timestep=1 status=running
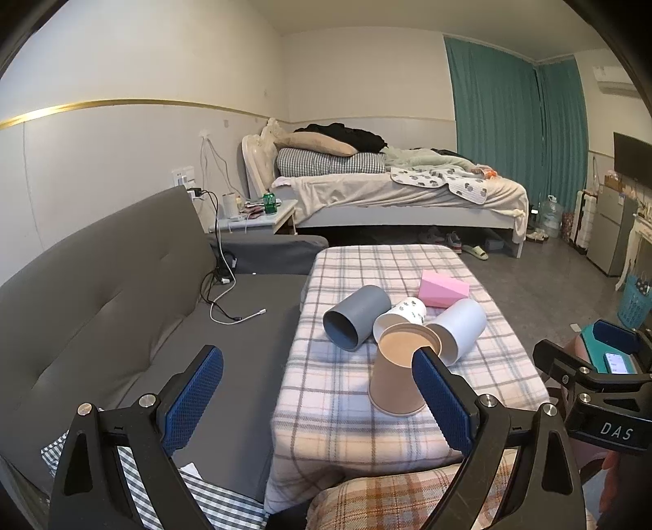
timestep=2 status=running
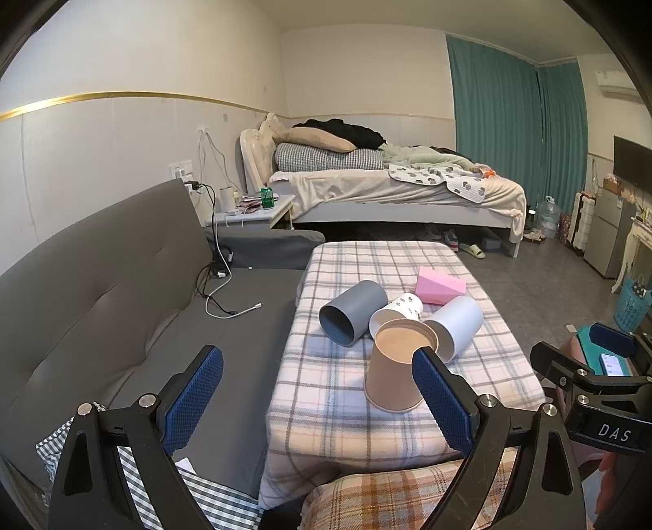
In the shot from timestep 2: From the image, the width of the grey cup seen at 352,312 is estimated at 0.070 metres.
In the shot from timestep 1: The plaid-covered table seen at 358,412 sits 0.278 metres from the camera.
